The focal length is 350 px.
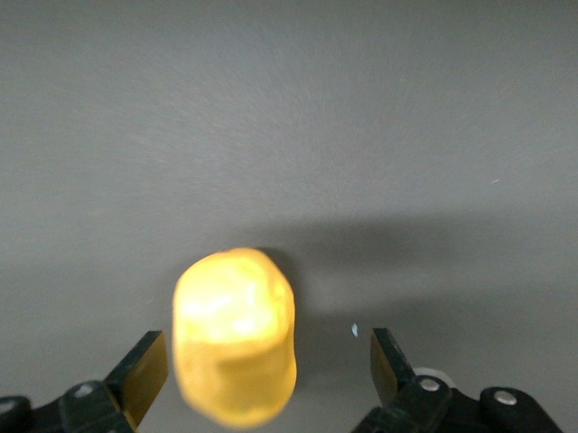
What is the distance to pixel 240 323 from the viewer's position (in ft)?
0.515

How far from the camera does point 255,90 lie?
200 mm

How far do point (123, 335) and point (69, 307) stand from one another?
3.6 cm

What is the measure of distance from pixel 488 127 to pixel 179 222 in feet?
0.616

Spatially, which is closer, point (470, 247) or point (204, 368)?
point (204, 368)

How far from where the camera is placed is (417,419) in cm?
8.4

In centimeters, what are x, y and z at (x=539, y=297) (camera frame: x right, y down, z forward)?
(14.8, 4.6, 20.7)

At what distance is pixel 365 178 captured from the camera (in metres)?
0.203

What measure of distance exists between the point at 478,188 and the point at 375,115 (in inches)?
2.92

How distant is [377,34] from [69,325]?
25.0 cm

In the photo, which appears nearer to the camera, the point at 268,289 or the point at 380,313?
the point at 268,289

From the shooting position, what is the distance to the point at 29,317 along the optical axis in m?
0.210

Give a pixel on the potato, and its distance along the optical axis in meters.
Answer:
(235, 335), 0.157 meters

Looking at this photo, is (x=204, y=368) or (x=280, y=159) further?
(x=280, y=159)

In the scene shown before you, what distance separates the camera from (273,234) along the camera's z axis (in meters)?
0.206

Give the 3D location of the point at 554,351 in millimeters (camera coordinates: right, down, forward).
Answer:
(158, 79, 210)

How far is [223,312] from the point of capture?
6.19 inches

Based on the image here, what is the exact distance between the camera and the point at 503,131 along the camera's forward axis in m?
0.201
